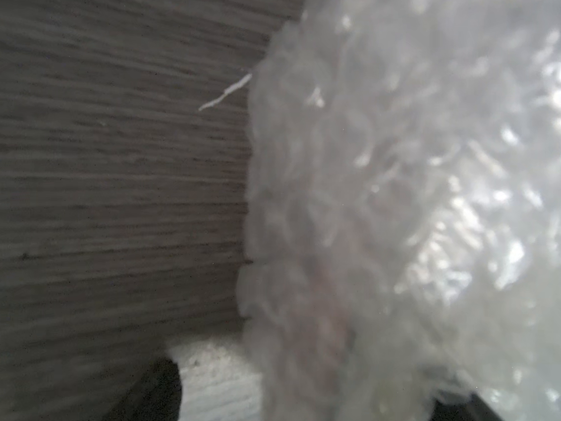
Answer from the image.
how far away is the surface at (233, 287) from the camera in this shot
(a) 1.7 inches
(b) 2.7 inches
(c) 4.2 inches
(c) 4.2 inches
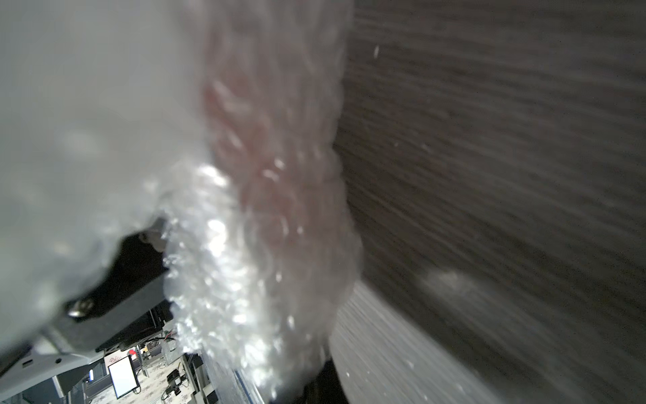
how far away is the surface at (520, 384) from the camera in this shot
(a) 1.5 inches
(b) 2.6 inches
(b) 2.6 inches
